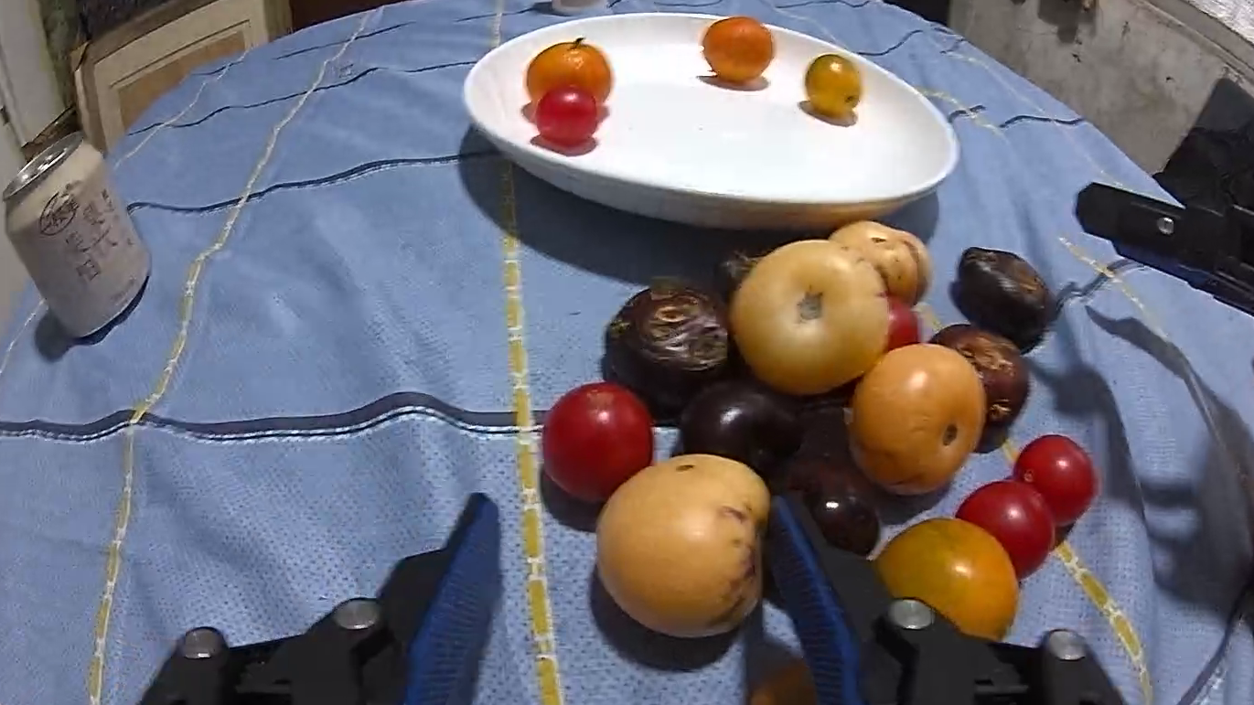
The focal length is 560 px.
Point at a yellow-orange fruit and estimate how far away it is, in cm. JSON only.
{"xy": [683, 544], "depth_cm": 10.5}
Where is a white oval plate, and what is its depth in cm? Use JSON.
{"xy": [732, 167], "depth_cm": 24.9}
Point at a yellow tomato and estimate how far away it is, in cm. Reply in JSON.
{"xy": [832, 85], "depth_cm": 28.1}
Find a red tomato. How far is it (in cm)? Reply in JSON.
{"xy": [567, 114], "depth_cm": 23.7}
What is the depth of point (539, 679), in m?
0.12
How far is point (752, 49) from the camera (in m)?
0.30
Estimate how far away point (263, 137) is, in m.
0.30
